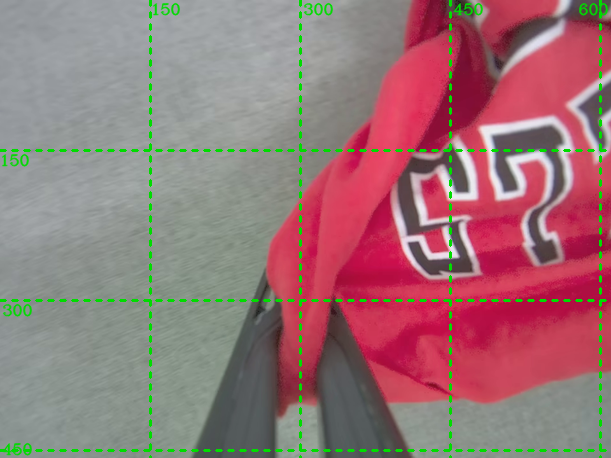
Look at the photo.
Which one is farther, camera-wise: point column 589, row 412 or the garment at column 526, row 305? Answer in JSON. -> {"answer": "point column 589, row 412"}
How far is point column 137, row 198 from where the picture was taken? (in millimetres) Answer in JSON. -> {"answer_mm": 168}
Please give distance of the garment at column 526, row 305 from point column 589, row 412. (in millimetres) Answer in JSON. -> {"answer_mm": 92}
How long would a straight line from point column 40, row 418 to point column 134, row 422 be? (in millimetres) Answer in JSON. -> {"answer_mm": 56}
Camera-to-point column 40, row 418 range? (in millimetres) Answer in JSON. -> {"answer_mm": 163}
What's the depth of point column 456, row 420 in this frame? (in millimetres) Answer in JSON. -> {"answer_mm": 170}
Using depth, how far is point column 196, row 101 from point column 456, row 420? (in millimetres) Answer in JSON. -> {"answer_mm": 228}
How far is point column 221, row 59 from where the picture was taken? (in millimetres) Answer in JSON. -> {"answer_mm": 175}
